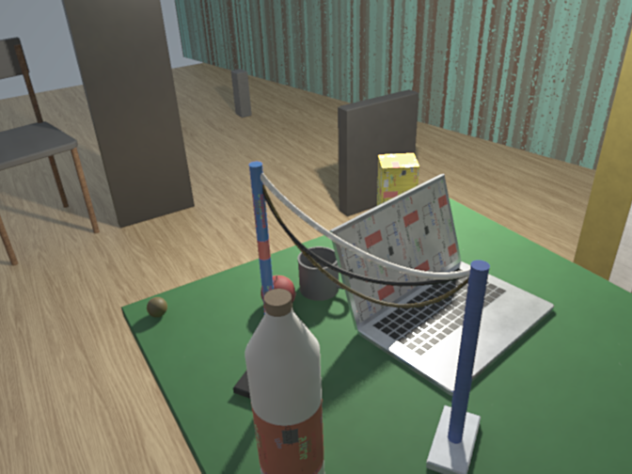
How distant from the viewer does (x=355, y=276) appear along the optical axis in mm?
719

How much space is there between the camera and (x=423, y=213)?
1.09 meters

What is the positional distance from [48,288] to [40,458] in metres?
0.87

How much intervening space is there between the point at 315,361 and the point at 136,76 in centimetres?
207.4

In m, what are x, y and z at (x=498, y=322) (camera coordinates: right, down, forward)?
(0.333, 0.155, 1.008)

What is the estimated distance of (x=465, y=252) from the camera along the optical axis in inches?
48.41

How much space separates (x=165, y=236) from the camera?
2.54 m

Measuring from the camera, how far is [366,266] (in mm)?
1004

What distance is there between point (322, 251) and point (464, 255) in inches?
12.87

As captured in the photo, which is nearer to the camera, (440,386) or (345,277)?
(440,386)

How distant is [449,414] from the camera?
0.83 metres

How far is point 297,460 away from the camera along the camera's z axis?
0.68 metres

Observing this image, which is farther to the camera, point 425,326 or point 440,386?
point 425,326

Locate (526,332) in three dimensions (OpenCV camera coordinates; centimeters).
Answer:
(37.4, 17.0, 98.9)

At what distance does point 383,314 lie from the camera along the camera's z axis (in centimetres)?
103.6

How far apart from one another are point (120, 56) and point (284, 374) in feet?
6.79

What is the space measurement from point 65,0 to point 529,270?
1959 mm

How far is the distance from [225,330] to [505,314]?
0.52 meters

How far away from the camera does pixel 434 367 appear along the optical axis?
3.006 feet

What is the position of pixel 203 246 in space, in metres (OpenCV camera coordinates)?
(-0.505, 0.045, 2.453)
